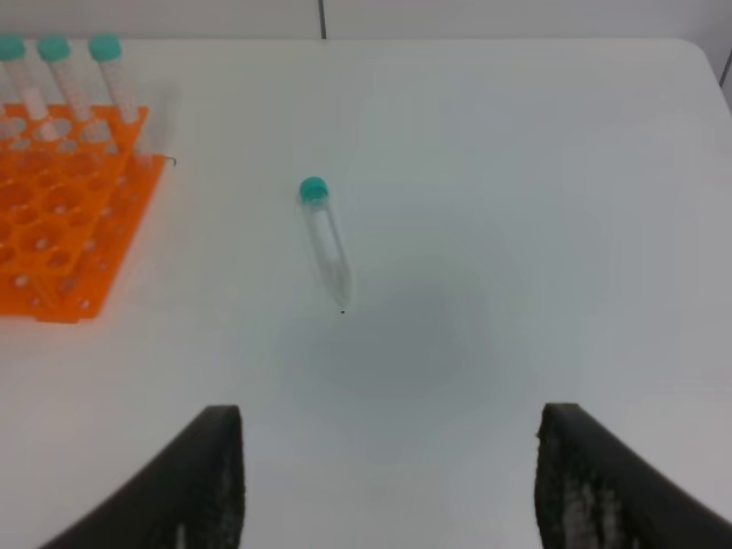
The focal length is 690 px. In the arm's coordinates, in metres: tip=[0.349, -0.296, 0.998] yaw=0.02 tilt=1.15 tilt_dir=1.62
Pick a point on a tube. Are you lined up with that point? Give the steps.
Tube: pixel (326, 245)
Going straight down, the gripper lands: below the picture
Error right in the picture ≈ -0.034 m
Error up in the picture ≈ 0.304 m
Picture right, in the arm's axes = (cos(yaw), sin(yaw)) = (cos(0.02), sin(0.02)) = (1.000, 0.020)
Picture up, in the arm's axes = (-sin(yaw), cos(yaw)) = (-0.020, 1.000)
Move = error right × picture right + error up × picture up = -0.034 × (1.000, 0.020) + 0.304 × (-0.020, 1.000) = (-0.040, 0.303) m
New position = tip + move = (0.349, -0.296) + (-0.040, 0.303) = (0.309, 0.007) m
Distance to move = √((-0.040)² + 0.303²) = 0.306 m
Lined up (within 0.02 m)? 0.306 ≥ 0.02, so no
